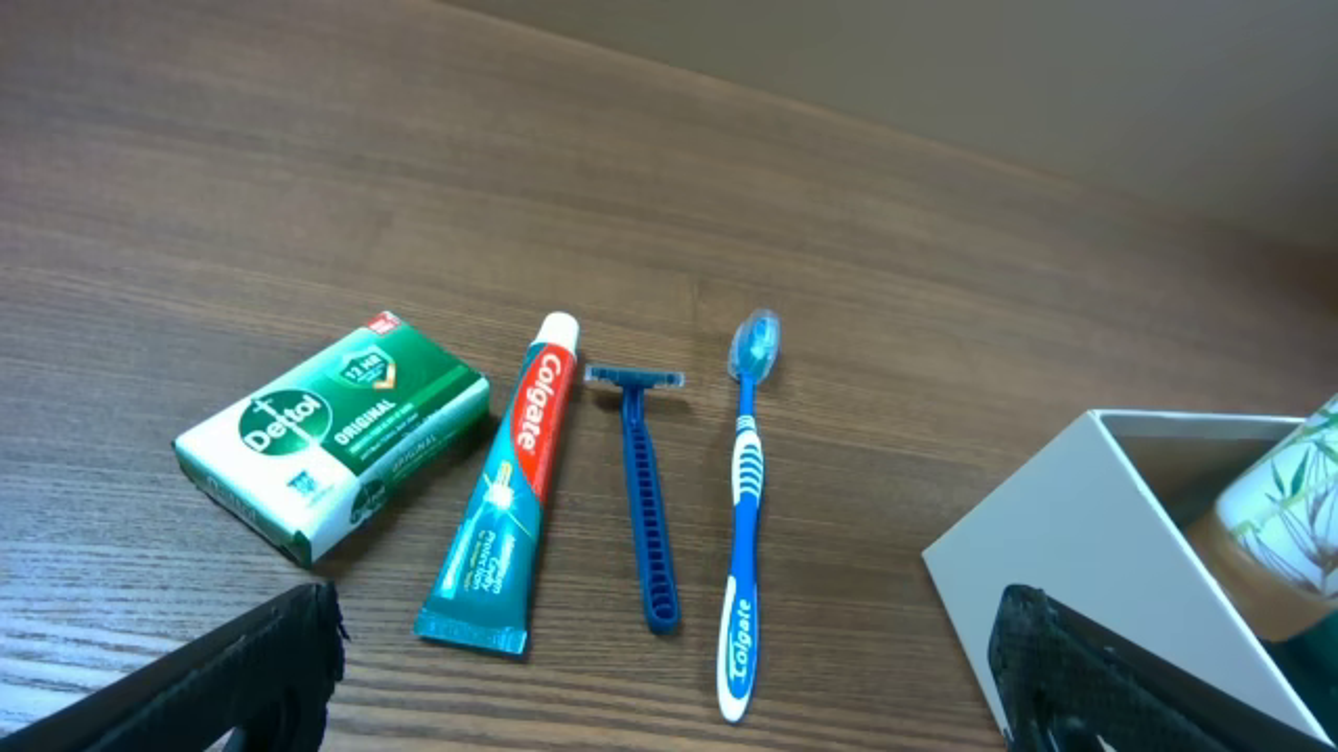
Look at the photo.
Can you estimate how long the green soap carton seen at (x=300, y=458) is (inches)? Round it. -> 3
Jaw opening for the green soap carton seen at (x=300, y=458) (inches)? Round it. -> 2
